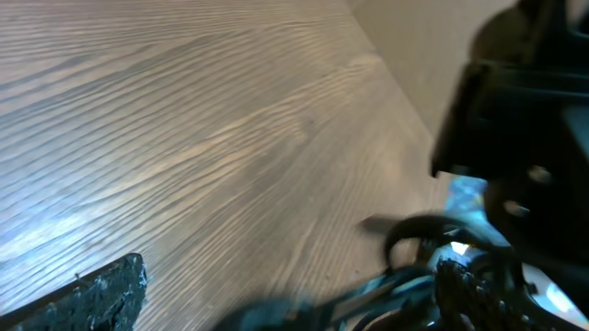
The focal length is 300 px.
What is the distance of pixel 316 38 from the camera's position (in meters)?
0.621

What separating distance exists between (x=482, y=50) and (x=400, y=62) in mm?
717

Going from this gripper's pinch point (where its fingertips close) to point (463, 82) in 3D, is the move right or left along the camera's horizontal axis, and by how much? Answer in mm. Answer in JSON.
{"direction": "right", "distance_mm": 74}

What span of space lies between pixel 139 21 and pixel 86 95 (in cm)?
12.2

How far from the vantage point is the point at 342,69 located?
648mm

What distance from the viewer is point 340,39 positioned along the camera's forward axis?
70.2cm

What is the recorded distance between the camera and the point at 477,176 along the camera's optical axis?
0.494ft

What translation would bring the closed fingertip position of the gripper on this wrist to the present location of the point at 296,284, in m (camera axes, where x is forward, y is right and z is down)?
(0.242, 0.003, 0.100)

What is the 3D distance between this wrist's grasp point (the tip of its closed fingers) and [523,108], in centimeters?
10.7

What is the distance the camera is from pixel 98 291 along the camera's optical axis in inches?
2.84

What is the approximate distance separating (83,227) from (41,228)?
2.4 centimetres

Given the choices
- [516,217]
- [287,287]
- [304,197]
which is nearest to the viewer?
[516,217]

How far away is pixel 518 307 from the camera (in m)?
0.064

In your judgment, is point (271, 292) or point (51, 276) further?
point (271, 292)

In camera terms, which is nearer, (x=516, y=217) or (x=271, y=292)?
(x=516, y=217)

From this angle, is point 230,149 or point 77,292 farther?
point 230,149

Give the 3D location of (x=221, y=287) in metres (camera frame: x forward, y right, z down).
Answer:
(0.276, -0.069, 0.113)

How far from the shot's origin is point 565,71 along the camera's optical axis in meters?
0.118

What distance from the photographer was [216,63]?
39.0 centimetres

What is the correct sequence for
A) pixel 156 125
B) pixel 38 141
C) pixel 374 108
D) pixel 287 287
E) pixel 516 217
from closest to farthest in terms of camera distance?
pixel 516 217 → pixel 38 141 → pixel 156 125 → pixel 287 287 → pixel 374 108

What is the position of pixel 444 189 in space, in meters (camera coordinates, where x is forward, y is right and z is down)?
(0.787, 0.395, 0.063)

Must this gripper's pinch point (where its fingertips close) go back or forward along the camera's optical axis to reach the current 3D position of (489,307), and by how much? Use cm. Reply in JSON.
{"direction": "back", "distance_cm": 2.4}

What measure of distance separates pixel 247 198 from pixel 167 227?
0.095 metres

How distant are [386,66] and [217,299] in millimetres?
792

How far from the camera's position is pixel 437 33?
2.542 feet

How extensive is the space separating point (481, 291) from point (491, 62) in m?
0.098

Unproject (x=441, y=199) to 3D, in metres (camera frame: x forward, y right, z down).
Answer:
(0.744, 0.364, 0.082)
